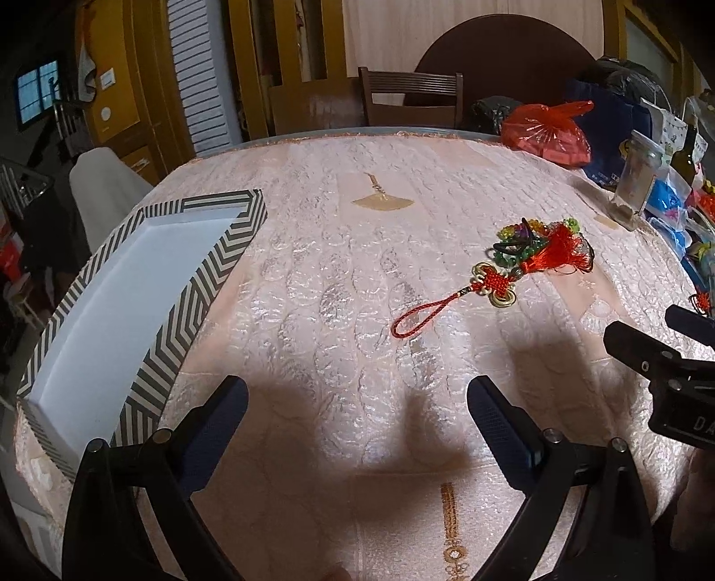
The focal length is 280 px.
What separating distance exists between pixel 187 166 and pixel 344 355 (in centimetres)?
64.1

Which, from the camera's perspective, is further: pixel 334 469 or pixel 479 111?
pixel 479 111

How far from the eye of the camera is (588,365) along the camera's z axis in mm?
155

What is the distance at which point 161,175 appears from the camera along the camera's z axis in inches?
35.00

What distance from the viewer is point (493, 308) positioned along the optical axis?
19.9 centimetres

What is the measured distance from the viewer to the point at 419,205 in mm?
305

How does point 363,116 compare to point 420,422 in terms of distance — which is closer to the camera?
point 420,422

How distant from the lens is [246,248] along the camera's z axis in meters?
0.262

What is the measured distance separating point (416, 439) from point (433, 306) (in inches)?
3.96

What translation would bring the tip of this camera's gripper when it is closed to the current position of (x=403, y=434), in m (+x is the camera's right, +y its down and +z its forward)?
(0.026, 0.042, 0.011)

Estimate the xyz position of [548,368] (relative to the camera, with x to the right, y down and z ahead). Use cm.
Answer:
(13.8, 5.0, 15.9)

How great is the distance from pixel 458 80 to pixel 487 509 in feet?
3.779

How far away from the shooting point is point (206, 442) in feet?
0.227

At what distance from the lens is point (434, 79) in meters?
0.725

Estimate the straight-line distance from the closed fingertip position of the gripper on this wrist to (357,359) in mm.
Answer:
46

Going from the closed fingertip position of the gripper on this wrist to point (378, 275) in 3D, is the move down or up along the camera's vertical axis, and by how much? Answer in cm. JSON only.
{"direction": "up", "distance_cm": 5.5}

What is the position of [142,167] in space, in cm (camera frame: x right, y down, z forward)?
(-93.3, -57.4, 80.8)

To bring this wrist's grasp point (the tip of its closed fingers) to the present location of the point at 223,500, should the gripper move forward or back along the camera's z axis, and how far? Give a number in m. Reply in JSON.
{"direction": "back", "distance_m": 0.018}

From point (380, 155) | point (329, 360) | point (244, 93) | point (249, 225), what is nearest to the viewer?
point (329, 360)

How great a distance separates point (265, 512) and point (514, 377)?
6.90 inches

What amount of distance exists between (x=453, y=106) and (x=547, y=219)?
805 mm

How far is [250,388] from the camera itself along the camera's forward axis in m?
0.163

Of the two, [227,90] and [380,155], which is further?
[227,90]

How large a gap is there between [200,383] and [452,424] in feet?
0.551

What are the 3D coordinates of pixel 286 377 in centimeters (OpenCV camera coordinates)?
(-4.6, 5.0, 16.8)

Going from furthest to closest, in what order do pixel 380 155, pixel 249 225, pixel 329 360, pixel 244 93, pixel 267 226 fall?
1. pixel 244 93
2. pixel 380 155
3. pixel 267 226
4. pixel 249 225
5. pixel 329 360

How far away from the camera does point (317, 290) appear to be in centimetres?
22.0
